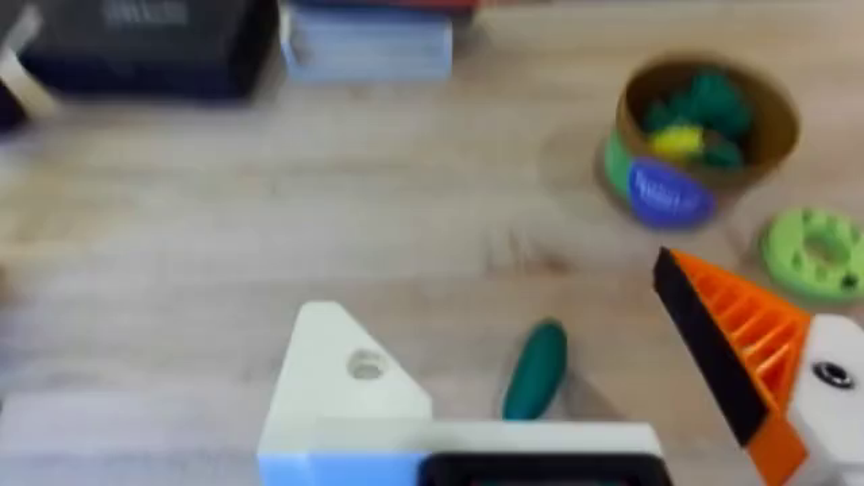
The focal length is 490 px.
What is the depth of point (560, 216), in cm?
46.1
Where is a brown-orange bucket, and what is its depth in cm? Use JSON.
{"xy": [695, 128], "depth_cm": 38.1}
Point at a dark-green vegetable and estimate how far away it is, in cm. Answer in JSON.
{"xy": [536, 367], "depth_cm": 36.5}
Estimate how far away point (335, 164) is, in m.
0.495
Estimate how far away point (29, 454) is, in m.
0.370
